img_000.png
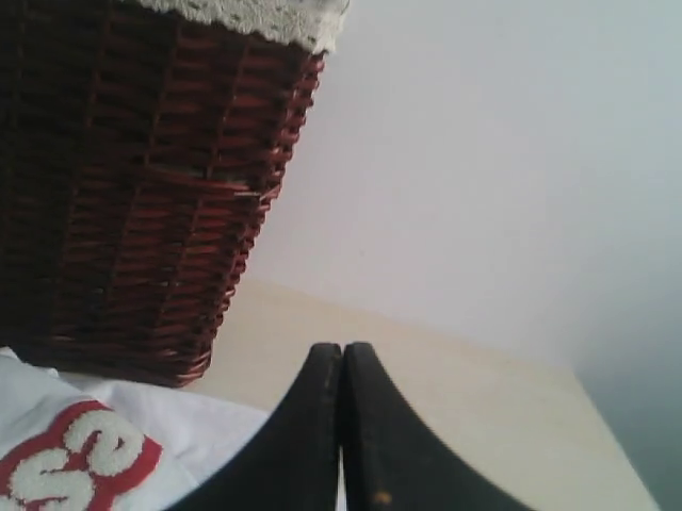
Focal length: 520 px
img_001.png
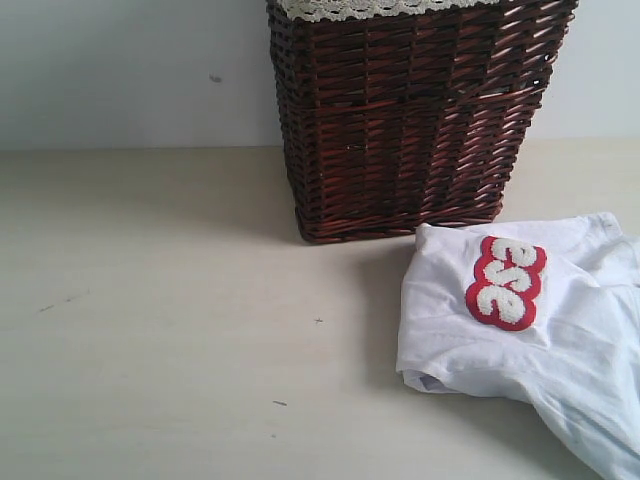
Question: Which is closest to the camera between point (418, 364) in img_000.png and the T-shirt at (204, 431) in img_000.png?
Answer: T-shirt at (204, 431) in img_000.png

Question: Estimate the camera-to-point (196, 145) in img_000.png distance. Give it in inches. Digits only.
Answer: 13.7

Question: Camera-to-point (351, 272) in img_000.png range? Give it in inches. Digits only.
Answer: 25.7

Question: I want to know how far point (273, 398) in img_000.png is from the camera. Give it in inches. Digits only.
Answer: 19.0

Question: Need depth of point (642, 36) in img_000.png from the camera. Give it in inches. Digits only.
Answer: 20.5

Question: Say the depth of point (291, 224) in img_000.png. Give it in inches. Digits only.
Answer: 24.6

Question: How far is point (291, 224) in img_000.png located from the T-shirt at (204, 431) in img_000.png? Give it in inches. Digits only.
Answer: 10.6

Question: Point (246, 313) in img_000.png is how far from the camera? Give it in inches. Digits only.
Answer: 23.1

